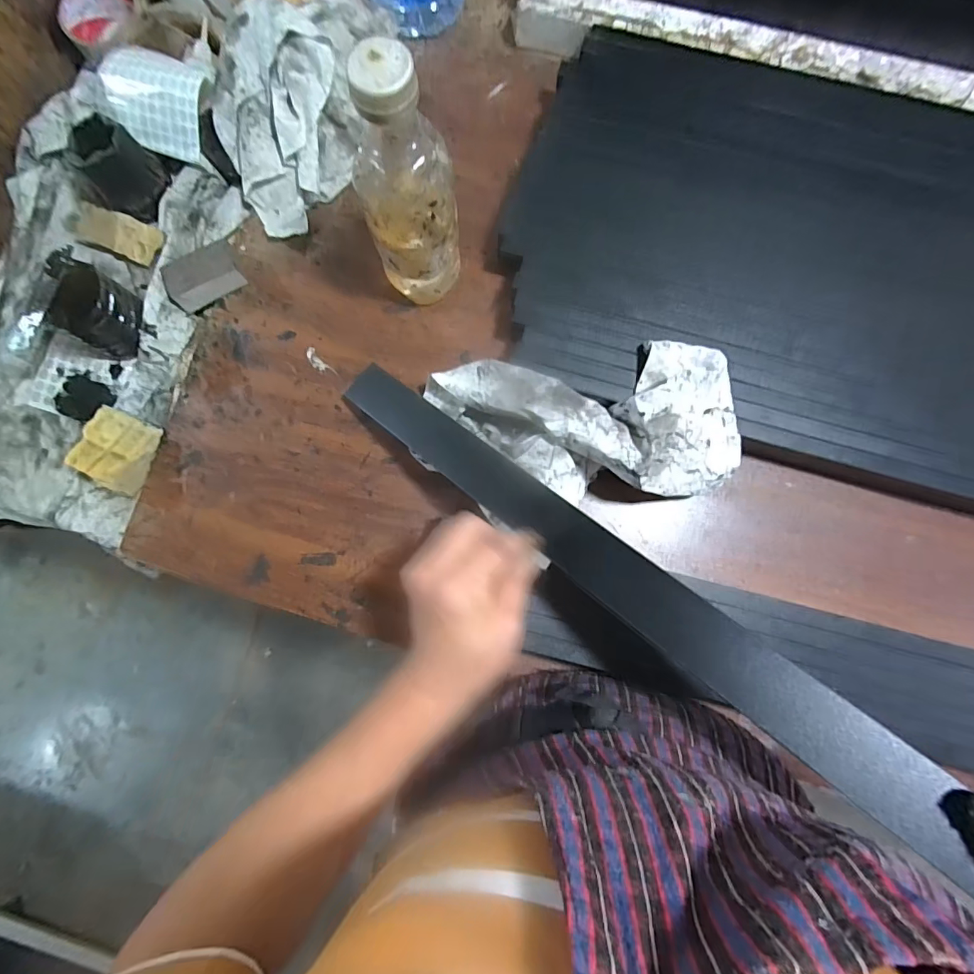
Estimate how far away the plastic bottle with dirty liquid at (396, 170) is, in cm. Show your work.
Endpoints: (385, 36), (416, 304)
Real span: about 21.0 cm
Apparent span = sqrt((416 - 385)^2 + (304 - 36)^2) = 270 px
Focal length: about 480 px
Distance from the camera = focal length * real span / apparent span = 480 * 21.0 / 270 = 37.3 cm
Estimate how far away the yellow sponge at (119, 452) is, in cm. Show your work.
Endpoints: (70, 449), (144, 483)
Real span: about 7.7 cm
Apparent span = sqrt((144 - 70)^2 + (483 - 449)^2) = 81 px
Distance from the camera = focal length * real span / apparent span = 480 * 7.7 / 81 = 45.6 cm
